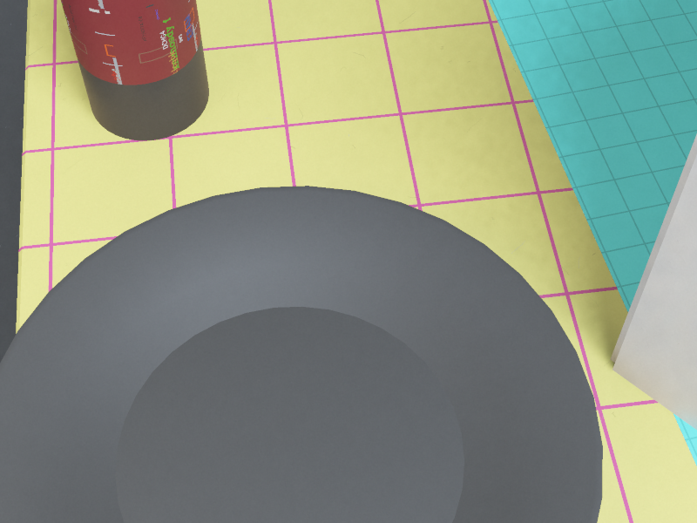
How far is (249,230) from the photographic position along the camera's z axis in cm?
51.2

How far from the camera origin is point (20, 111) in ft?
4.880

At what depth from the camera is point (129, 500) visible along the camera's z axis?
455 mm

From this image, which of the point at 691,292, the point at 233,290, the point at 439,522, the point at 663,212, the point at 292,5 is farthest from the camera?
the point at 292,5

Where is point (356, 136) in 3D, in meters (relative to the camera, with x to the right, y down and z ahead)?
(0.004, -0.062, 0.565)

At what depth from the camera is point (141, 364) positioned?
48.7 centimetres

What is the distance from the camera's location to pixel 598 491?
0.436 meters

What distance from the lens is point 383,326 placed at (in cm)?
49.9

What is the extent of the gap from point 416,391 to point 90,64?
21.2 centimetres

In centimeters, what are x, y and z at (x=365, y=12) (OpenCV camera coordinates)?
(0.9, -13.3, 61.3)

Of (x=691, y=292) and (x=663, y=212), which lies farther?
(x=663, y=212)

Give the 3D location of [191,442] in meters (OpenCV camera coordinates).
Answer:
(-0.064, 0.074, 0.469)

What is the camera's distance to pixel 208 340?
0.496 meters

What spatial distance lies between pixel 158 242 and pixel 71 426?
90 millimetres

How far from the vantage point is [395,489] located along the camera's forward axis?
457 mm

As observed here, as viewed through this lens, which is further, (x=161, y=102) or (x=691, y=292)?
(x=161, y=102)

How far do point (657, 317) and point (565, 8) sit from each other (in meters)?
0.232

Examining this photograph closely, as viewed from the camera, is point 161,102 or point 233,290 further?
point 161,102

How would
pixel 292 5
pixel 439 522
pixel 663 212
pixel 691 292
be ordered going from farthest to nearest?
pixel 292 5 → pixel 663 212 → pixel 439 522 → pixel 691 292

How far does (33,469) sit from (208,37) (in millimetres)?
256

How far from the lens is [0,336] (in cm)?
129.8

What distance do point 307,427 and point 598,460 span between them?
118 mm

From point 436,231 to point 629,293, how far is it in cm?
9.2
